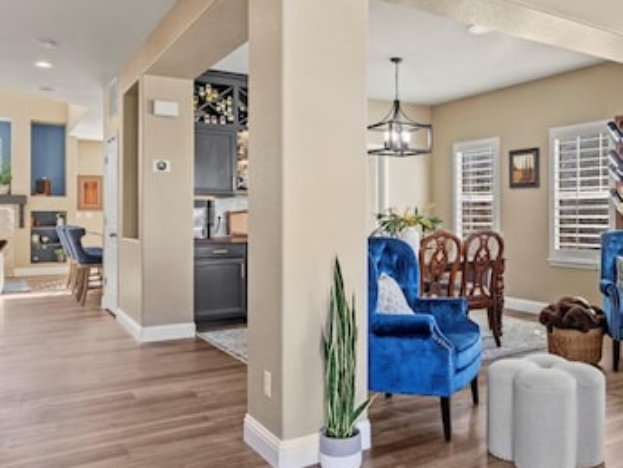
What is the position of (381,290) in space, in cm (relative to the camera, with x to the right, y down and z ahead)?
(40, 31, 331)

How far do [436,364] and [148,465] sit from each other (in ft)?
4.66

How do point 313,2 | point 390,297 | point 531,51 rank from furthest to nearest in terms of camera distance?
point 531,51
point 390,297
point 313,2

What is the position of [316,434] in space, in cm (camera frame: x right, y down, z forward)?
(4, 93, 286)

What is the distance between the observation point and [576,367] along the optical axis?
2.73 metres

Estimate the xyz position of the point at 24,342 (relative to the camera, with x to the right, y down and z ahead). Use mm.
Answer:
(-2518, 960, 5869)

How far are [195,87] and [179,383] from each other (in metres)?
3.51

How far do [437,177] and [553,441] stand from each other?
6.09m

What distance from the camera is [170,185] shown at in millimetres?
5856

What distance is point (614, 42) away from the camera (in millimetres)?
4137

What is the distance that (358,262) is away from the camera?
299 centimetres

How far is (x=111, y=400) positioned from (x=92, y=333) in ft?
7.75

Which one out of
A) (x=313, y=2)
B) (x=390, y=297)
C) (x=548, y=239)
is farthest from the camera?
(x=548, y=239)

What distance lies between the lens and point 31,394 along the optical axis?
419 centimetres

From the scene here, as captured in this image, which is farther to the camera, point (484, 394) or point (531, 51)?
point (531, 51)

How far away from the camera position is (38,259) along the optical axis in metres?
12.9

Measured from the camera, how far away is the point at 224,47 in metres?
4.71

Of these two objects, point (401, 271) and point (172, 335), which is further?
point (172, 335)

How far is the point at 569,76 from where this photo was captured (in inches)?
247

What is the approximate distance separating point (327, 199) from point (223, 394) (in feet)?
5.72

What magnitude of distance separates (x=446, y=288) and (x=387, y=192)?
10.7 ft

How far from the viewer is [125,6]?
466cm

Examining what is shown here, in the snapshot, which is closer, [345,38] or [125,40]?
[345,38]
